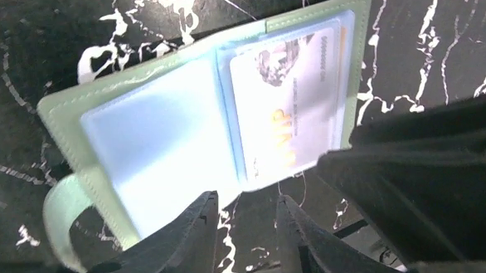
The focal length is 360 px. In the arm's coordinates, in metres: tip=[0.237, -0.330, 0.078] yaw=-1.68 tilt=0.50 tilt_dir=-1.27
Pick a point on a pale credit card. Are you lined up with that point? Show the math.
Pale credit card: pixel (284, 70)
Spot straight below the gripper: (206, 141)
Gap right in the picture ≈ 0.041 m
Gap up in the picture ≈ 0.032 m
Picture right, in the arm's axes = (cos(yaw), sin(yaw)) = (cos(-1.68), sin(-1.68)) = (-0.109, -0.994)
Picture up, in the arm's axes = (-sin(yaw), cos(yaw)) = (0.994, -0.109)
Move = gap right * picture right + gap up * picture up = 0.041 * (-0.109, -0.994) + 0.032 * (0.994, -0.109) = (0.027, -0.044) m
Goal = tip + move = (0.237, -0.330) + (0.027, -0.044) = (0.264, -0.374) m
Length of the move = sqrt(0.027^2 + (-0.044)^2) = 0.052 m
Lined up (within 0.02 m)? 0.052 >= 0.02, so no
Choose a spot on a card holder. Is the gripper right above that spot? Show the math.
Card holder: pixel (160, 129)
Spot straight below the gripper: (206, 141)
Gap right in the picture ≈ -0.021 m
Gap up in the picture ≈ 0.015 m
Picture right, in the arm's axes = (cos(yaw), sin(yaw)) = (cos(-1.68), sin(-1.68)) = (-0.109, -0.994)
Picture up, in the arm's axes = (-sin(yaw), cos(yaw)) = (0.994, -0.109)
Move = gap right * picture right + gap up * picture up = -0.021 * (-0.109, -0.994) + 0.015 * (0.994, -0.109) = (0.017, 0.019) m
Goal = tip + move = (0.237, -0.330) + (0.017, 0.019) = (0.254, -0.311) m
Length of the move = sqrt(0.017^2 + 0.019^2) = 0.025 m
Lined up (within 0.02 m)? 0.025 >= 0.02, so no
